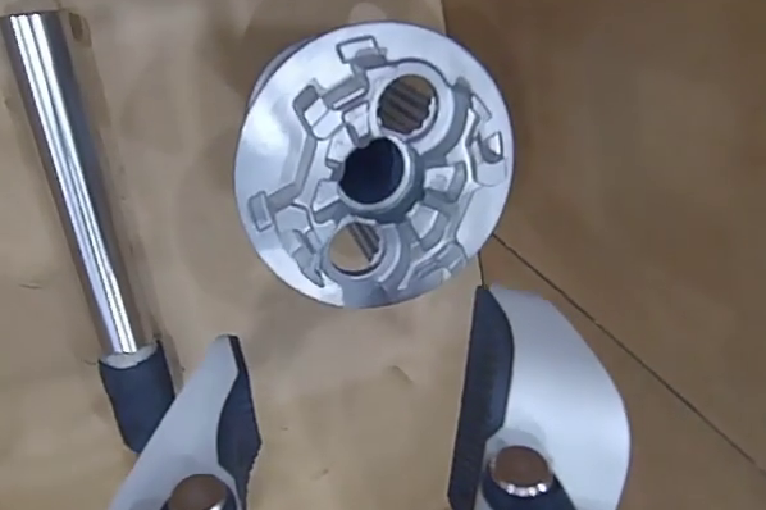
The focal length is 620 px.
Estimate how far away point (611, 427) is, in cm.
9.2
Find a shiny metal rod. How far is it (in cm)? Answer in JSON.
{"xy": [44, 40], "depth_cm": 13.7}
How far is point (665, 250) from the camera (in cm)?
11.1
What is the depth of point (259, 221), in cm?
13.0
